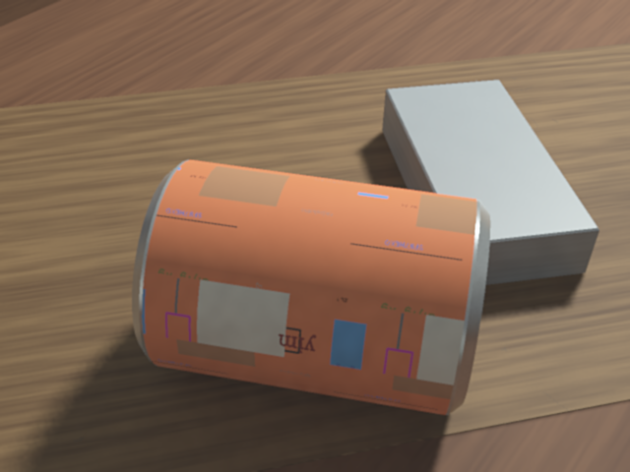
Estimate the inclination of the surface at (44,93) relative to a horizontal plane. approximately 0 degrees
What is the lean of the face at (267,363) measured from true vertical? approximately 2 degrees
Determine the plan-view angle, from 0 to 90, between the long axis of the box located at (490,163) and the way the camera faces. approximately 12 degrees
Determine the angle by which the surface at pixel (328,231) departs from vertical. approximately 70 degrees
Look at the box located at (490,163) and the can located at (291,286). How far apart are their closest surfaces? approximately 0.4 inches
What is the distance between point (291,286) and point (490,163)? approximately 5.8 inches
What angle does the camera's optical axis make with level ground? approximately 42 degrees
